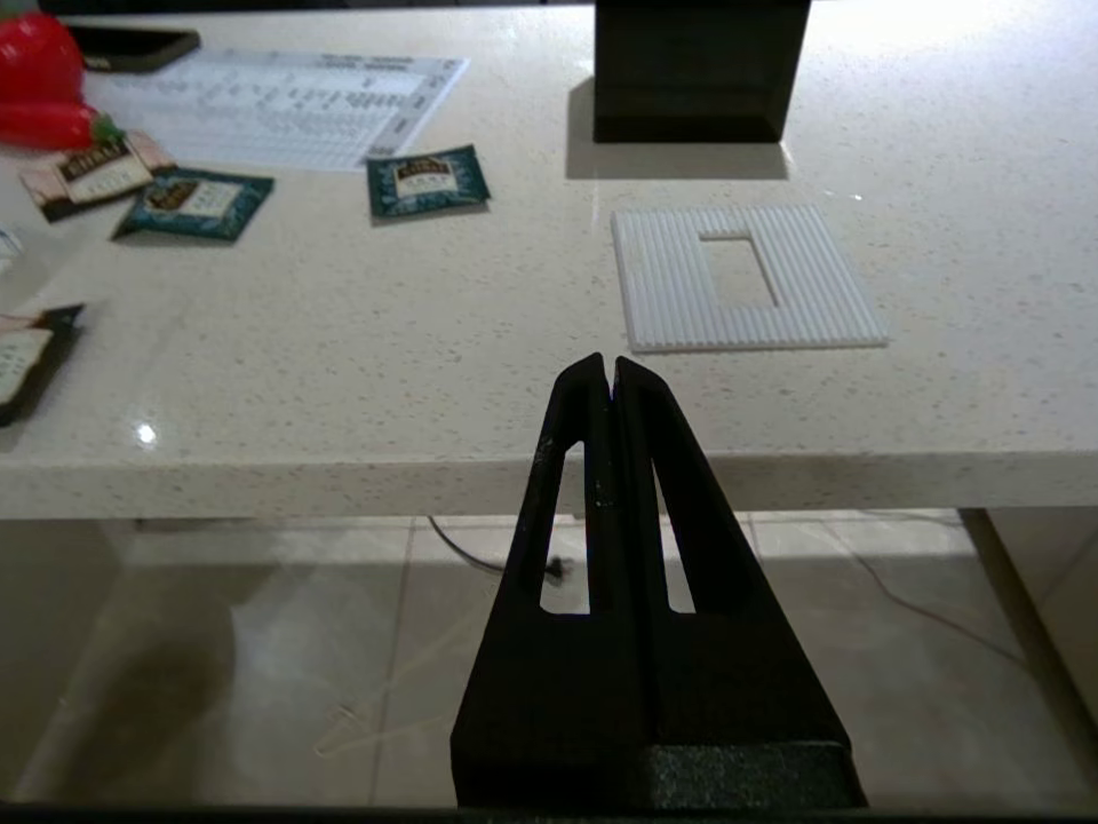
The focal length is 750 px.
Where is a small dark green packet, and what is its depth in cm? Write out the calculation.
Location: (420, 184)
Endpoints: (369, 190), (481, 174)
Apparent size = √((481 − 369)² + (190 − 174)²) = 113 px
Actual size ≈ 7.1 cm
Depth = focal length × actual size ÷ apparent size = 750 × 7.1 ÷ 113 = 47.1 cm
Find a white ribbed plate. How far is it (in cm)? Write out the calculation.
Location: (821, 313)
Endpoints: (621, 281), (856, 275)
Apparent size = √((856 − 621)² + (281 − 275)²) = 235 px
Actual size ≈ 12.4 cm
Depth = focal length × actual size ÷ apparent size = 750 × 12.4 ÷ 235 = 39.6 cm
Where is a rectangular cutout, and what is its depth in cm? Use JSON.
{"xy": [734, 264], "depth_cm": 40.7}
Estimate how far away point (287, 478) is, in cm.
30.8
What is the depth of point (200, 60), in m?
0.635
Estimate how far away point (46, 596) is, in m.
1.132
